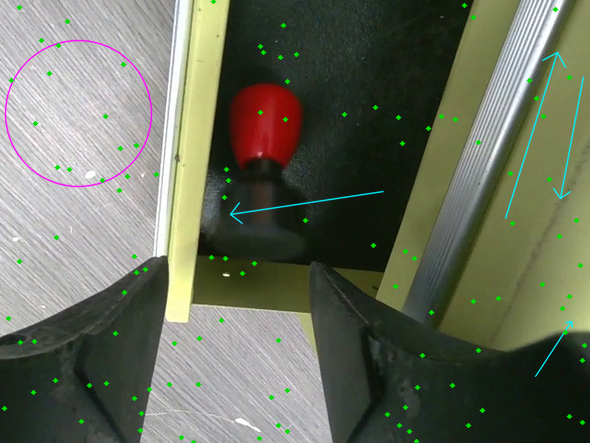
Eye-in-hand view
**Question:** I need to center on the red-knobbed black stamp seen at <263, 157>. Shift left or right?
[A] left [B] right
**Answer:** [B]

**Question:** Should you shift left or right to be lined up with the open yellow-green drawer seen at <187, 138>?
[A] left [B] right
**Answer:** [A]

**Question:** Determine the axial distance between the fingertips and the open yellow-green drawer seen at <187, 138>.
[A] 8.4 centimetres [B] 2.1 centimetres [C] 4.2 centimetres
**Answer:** [C]

